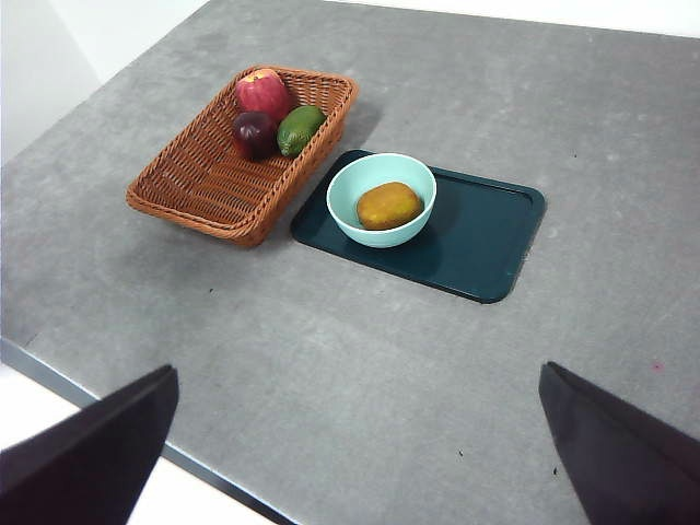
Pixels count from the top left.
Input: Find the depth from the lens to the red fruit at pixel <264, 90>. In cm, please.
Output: 66.1 cm.
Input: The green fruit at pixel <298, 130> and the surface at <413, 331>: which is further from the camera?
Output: The green fruit at pixel <298, 130>.
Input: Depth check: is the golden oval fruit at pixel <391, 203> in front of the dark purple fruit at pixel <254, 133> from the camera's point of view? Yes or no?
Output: Yes.
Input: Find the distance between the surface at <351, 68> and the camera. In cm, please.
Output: 79.1 cm.
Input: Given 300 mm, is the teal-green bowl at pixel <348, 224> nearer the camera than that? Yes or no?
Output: No.
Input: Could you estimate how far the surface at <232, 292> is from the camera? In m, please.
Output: 0.559 m.
